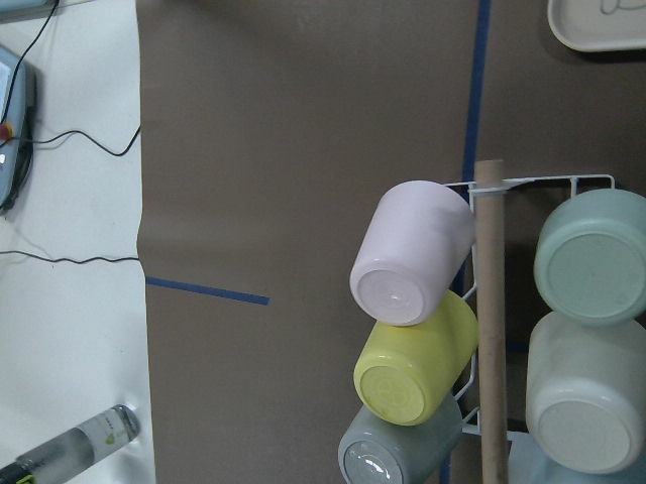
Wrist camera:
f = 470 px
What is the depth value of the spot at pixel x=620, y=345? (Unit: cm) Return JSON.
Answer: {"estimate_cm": 25.1}
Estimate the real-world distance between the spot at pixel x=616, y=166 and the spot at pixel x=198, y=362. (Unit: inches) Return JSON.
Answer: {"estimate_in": 20.7}
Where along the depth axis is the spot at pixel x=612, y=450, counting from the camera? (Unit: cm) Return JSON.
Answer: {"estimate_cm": 24.3}
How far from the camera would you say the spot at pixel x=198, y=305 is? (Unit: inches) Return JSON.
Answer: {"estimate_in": 23.5}
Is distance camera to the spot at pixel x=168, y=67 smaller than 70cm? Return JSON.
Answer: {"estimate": true}
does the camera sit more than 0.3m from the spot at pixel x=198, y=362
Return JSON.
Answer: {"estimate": true}
